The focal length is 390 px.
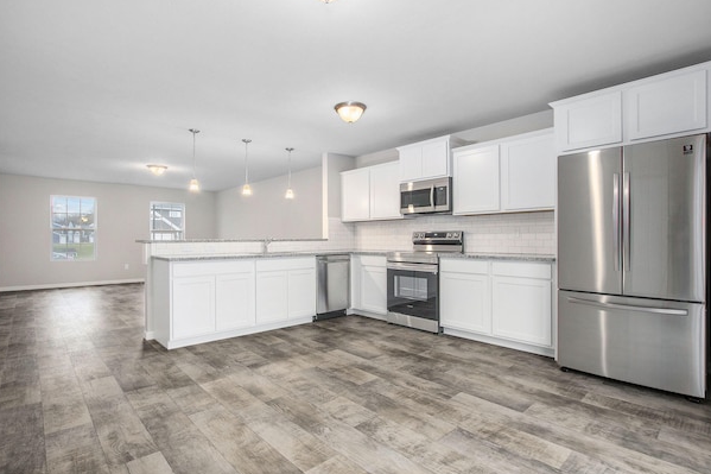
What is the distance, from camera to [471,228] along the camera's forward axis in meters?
4.82

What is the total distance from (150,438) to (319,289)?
10.4 ft

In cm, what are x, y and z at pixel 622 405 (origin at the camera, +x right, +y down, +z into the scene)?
(179, 113, 263)

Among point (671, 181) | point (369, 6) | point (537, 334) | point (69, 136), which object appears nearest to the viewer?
point (369, 6)

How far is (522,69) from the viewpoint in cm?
321

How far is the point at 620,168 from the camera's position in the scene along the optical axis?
9.85ft

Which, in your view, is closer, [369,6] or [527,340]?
[369,6]

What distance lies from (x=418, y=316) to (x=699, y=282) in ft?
8.60

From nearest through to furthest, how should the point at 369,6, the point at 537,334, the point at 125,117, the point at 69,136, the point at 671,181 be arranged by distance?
the point at 369,6 → the point at 671,181 → the point at 537,334 → the point at 125,117 → the point at 69,136

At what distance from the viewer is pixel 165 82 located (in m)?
3.41

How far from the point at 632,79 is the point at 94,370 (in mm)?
5235

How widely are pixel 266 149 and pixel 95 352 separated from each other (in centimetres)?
360

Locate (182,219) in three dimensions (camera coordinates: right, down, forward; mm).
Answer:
(-4823, -491, 10673)

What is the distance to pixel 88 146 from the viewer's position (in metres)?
5.75

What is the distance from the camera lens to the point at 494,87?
3.58m

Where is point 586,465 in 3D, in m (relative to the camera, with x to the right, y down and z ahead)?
(1.14, 1.12, 1.93)

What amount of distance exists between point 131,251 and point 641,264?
33.4 ft

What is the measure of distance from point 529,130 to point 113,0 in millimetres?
3967

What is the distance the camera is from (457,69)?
127 inches

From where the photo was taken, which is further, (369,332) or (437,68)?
(369,332)

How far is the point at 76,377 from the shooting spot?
3082 mm

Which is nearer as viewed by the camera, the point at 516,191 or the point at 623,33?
the point at 623,33

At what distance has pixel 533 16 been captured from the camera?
2454 millimetres
